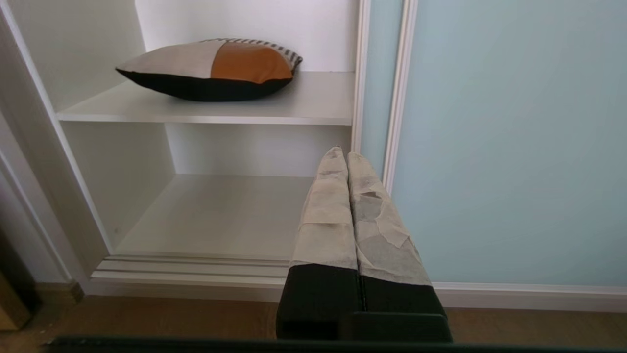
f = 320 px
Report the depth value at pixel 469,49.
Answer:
Roughly 0.568 m
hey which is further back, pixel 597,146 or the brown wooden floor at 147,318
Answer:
The brown wooden floor at 147,318
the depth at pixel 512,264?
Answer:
Roughly 0.840 m
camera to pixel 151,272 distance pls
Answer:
Roughly 0.890 m
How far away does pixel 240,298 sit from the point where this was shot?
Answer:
Roughly 0.932 m
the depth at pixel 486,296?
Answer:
Roughly 0.883 m
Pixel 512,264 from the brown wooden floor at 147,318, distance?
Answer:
Roughly 1.018 m
